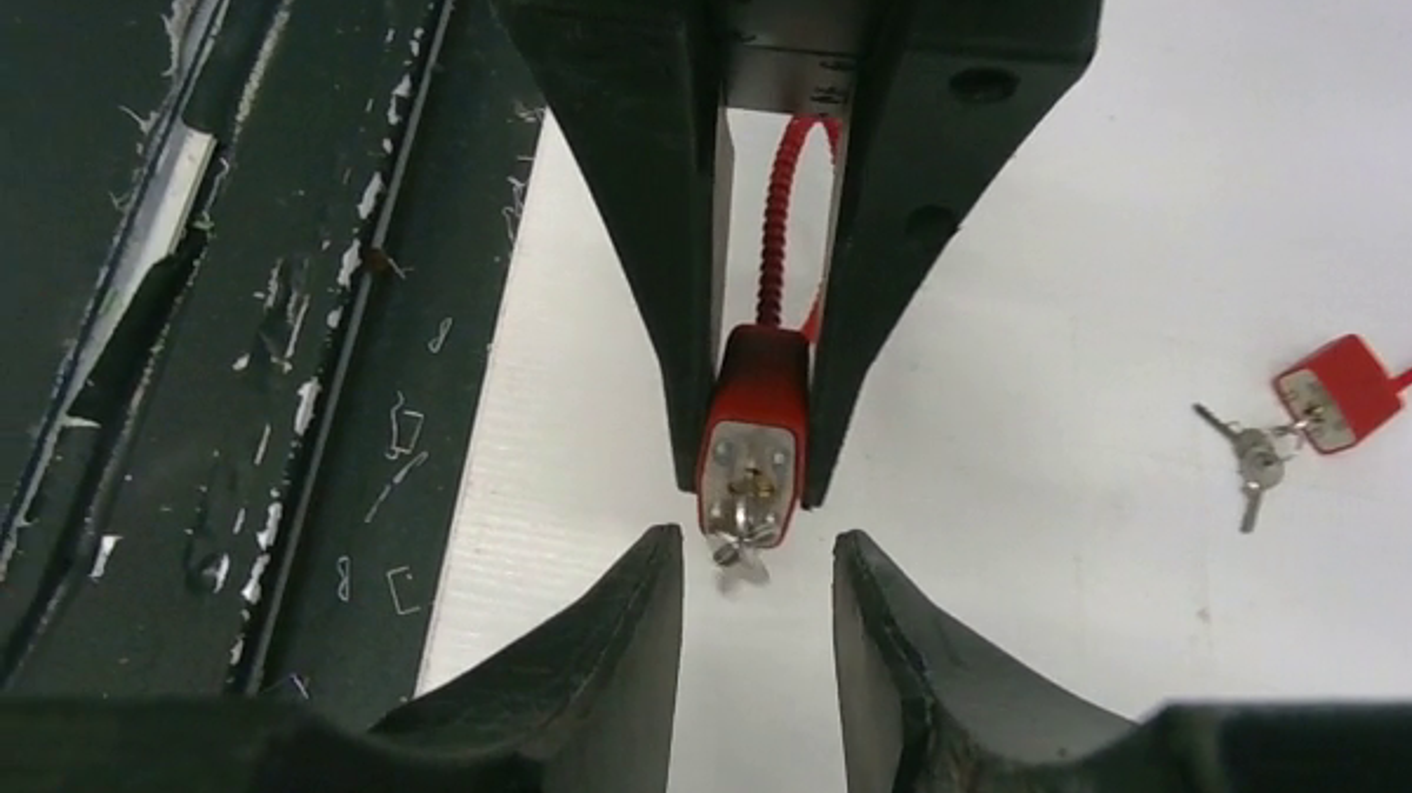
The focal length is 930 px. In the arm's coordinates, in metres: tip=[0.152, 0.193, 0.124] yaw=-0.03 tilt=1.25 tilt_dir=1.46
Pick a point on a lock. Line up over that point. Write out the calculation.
Lock: pixel (758, 417)
Where the gripper would land: (663, 652)
Offset right in the image ~ 0.002 m
Offset up in the image ~ 0.027 m
Image right, in the arm's axes = (cos(yaw), sin(yaw)) = (cos(-0.03), sin(-0.03)) = (1.000, -0.030)
Image up, in the arm's axes = (-sin(yaw), cos(yaw)) = (0.030, 1.000)
Move = offset right * image right + offset up * image up = 0.002 * (1.000, -0.030) + 0.027 * (0.030, 1.000) = (0.003, 0.027) m
Goal = tip + move = (0.152, 0.193) + (0.003, 0.027) = (0.155, 0.220) m
Distance to move = sqrt(0.003**2 + 0.027**2) = 0.027 m
Lined up before moving (within 0.02 m)? 0.027 >= 0.02, so no
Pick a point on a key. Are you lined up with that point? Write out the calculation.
Key: pixel (747, 542)
Where the gripper would land: (663, 652)
Offset right in the image ~ 0.004 m
Offset up in the image ~ 0.008 m
Image right, in the arm's axes = (cos(yaw), sin(yaw)) = (cos(-0.03), sin(-0.03)) = (1.000, -0.030)
Image up, in the arm's axes = (-sin(yaw), cos(yaw)) = (0.030, 1.000)
Move = offset right * image right + offset up * image up = 0.004 * (1.000, -0.030) + 0.008 * (0.030, 1.000) = (0.004, 0.008) m
Goal = tip + move = (0.152, 0.193) + (0.004, 0.008) = (0.156, 0.201) m
Distance to move = sqrt(0.004**2 + 0.008**2) = 0.009 m
Lined up (within 0.02 m)? 0.009 < 0.02, so yes
